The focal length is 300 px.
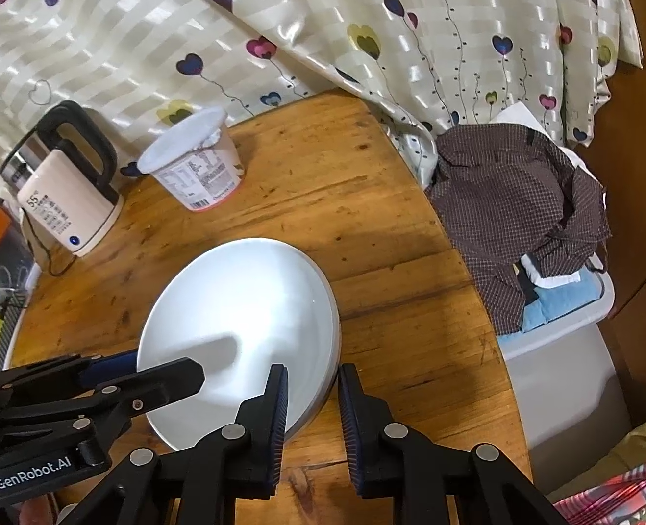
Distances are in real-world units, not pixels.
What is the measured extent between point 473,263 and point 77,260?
70.3 cm

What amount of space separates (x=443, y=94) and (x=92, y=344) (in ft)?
2.235

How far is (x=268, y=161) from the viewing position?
0.362 metres

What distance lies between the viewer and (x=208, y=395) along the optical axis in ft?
0.504

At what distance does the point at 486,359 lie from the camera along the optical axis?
15.8cm

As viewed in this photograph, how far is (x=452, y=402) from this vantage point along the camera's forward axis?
0.150 metres

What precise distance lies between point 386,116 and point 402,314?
379 mm

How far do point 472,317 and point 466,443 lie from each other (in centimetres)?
8.0

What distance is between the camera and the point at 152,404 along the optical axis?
4.15 inches

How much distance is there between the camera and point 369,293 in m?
0.210

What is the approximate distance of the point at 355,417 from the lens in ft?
0.271

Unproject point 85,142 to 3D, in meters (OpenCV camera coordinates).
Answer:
(-0.400, -0.221, 0.368)

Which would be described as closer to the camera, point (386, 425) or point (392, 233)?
point (386, 425)

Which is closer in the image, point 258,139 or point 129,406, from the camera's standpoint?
point 129,406

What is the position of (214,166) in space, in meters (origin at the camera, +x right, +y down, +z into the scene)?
(-0.115, -0.106, 0.302)

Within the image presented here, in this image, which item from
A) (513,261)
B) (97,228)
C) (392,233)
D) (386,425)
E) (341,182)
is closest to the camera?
(386,425)

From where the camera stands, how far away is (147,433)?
188mm
